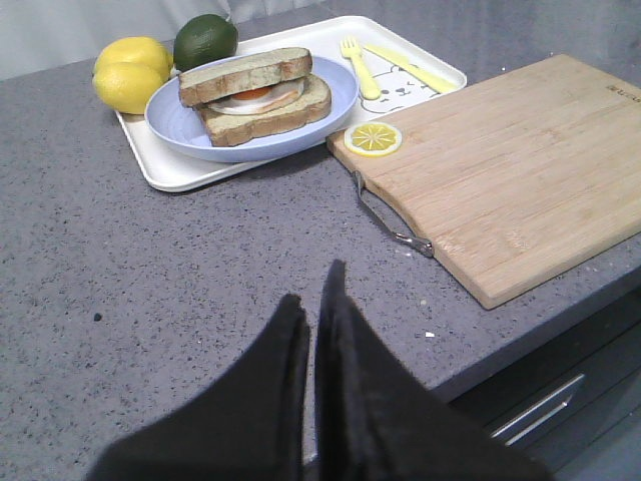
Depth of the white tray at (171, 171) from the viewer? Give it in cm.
It's 48.2cm away.
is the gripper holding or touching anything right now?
No, it doesn't appear to be holding or touching anything.
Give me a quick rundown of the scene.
A speckled grey countertop holds a white tray with a sandwich on a pale blue plate and a yellow fork and knife beside it. Two yellow fruits and a dark green one sit at the back left, and a wooden board with a metal handle and a lemon slice at its corner is on the right. Dark, blurry gripper parts show at the bottom.
